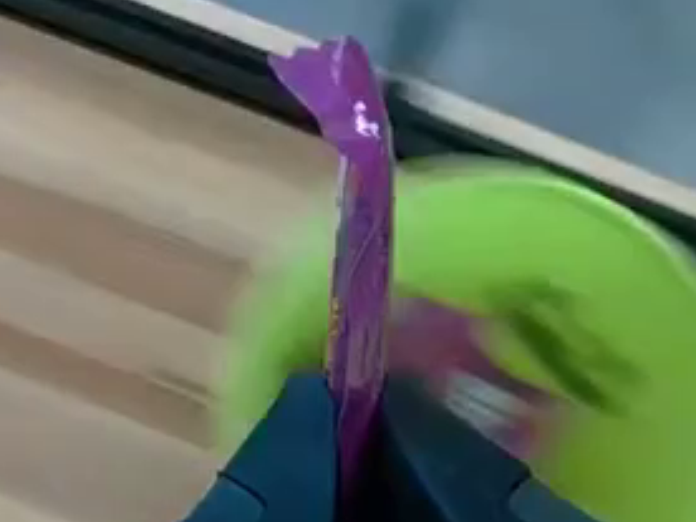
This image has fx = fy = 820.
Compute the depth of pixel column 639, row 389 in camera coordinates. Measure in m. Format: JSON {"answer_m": 0.28}
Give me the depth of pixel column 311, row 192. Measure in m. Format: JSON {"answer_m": 0.35}
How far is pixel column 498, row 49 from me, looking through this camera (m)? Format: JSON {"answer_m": 1.39}
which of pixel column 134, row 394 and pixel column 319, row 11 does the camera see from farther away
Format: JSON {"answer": "pixel column 319, row 11"}
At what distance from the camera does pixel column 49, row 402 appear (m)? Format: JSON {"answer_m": 0.31}
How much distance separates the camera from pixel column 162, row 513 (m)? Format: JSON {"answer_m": 0.31}
